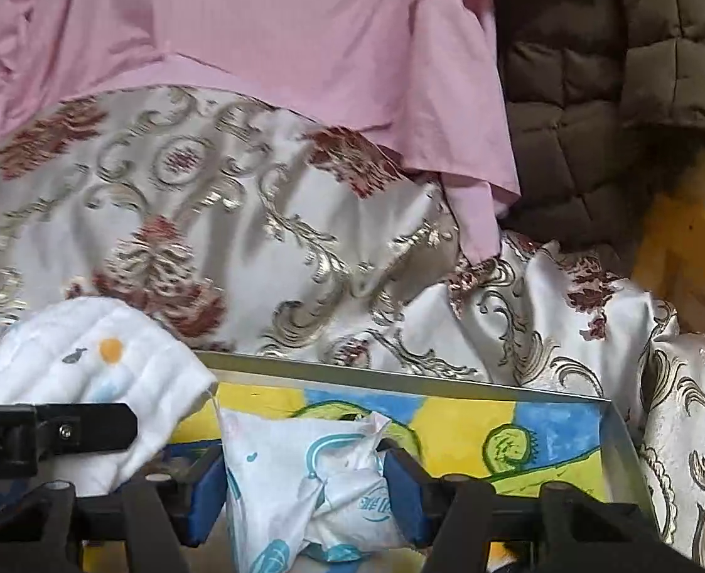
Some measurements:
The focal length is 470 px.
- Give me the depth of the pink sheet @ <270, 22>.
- The scene depth at the pink sheet @ <270, 22> is 715 mm.
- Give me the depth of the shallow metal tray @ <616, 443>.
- The scene depth at the shallow metal tray @ <616, 443> is 270 mm.
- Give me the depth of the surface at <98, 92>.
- The scene depth at the surface at <98, 92> is 522 mm.
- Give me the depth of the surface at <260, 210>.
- The scene depth at the surface at <260, 210> is 408 mm.
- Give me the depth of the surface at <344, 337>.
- The scene depth at the surface at <344, 337> is 399 mm.
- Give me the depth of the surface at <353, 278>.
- The scene depth at the surface at <353, 278> is 409 mm.
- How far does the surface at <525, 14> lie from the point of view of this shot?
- The picture puts the surface at <525, 14> at a depth of 484 mm.
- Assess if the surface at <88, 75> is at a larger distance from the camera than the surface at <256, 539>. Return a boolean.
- true
